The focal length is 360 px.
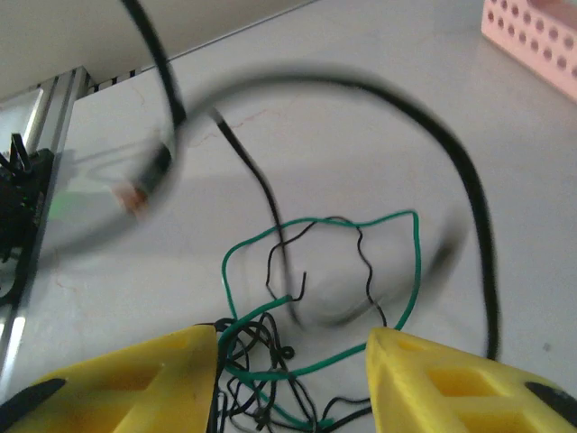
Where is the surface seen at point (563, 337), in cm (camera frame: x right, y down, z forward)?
(13.6, 6.0, 17.3)

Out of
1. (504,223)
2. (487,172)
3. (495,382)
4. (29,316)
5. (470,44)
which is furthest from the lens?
(470,44)

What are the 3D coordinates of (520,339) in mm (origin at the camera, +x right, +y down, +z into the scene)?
(118, 62, 177)

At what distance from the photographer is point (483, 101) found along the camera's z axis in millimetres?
283

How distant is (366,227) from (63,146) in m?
0.372

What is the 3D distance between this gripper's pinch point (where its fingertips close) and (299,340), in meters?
0.118

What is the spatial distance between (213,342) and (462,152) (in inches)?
9.25

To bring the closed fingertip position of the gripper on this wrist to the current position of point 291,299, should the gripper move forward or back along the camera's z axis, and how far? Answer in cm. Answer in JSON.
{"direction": "forward", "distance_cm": 12.8}

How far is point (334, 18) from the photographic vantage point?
1.424ft

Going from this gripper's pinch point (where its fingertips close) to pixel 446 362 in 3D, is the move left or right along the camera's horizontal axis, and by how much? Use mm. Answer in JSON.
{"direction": "right", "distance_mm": 31}

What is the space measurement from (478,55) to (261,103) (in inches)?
8.18

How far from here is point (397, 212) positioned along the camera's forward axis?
24.1cm

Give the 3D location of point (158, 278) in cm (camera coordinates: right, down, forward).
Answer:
(-9.4, 4.5, 26.0)

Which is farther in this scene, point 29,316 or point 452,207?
point 29,316

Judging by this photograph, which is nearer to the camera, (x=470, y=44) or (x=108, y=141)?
(x=470, y=44)

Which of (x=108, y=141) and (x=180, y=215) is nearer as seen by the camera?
(x=180, y=215)

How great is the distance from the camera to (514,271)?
7.78 inches

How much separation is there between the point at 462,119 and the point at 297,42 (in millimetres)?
230

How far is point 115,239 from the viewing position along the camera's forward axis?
29.6 cm

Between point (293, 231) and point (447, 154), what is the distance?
127 mm

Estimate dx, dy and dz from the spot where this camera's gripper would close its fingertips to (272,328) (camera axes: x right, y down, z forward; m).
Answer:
(-0.010, 0.034, 0.119)

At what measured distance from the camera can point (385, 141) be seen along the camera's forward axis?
285 millimetres

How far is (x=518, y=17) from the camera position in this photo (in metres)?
0.274

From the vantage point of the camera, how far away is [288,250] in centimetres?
24.5

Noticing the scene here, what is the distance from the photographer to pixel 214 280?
0.246m

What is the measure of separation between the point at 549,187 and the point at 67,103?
55.5cm

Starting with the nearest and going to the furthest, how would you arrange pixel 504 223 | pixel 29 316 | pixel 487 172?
pixel 504 223 < pixel 487 172 < pixel 29 316
